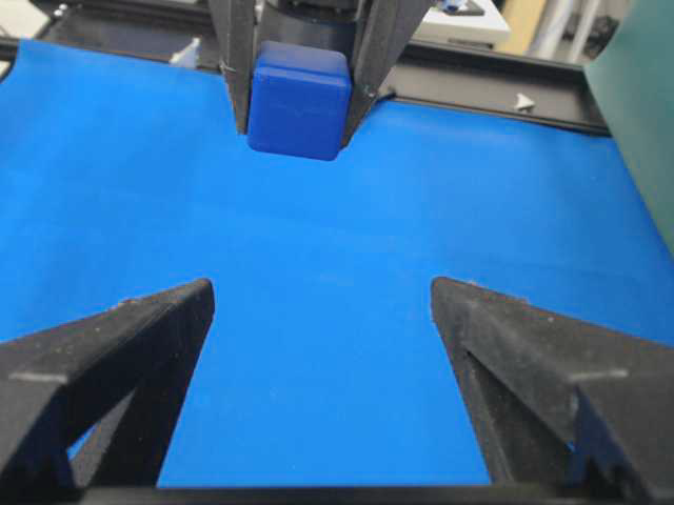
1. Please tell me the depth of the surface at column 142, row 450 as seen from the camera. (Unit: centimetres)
12.0 cm.
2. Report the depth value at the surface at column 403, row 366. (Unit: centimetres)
49.2 cm.
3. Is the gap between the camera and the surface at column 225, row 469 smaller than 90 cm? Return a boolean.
True
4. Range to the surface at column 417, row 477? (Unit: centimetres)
42.7 cm.
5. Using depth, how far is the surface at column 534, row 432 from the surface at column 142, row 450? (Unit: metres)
0.069 m.
